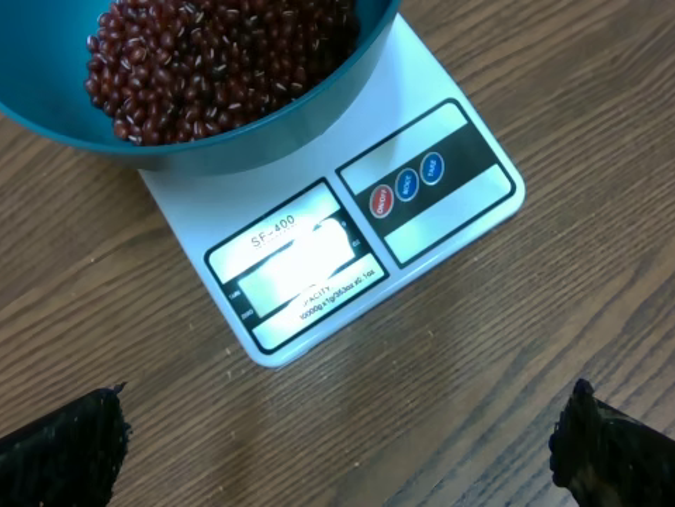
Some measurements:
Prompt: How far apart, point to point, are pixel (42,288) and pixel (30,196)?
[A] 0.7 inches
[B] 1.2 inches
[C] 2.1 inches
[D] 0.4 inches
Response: [C]

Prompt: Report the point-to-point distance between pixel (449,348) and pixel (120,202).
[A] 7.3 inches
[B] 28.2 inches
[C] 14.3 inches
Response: [A]

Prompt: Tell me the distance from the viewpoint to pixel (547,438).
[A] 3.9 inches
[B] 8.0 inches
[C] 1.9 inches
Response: [B]

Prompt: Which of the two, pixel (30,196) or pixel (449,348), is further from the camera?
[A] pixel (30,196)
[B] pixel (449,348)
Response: [A]

